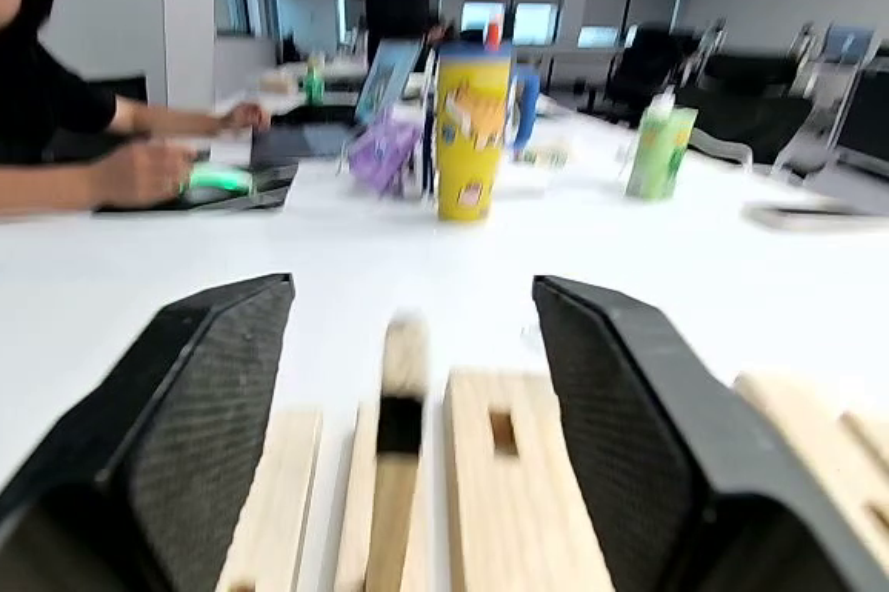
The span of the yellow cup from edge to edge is 0.078 m.
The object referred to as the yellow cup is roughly 0.199 m long.
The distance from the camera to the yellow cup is 0.513 m.
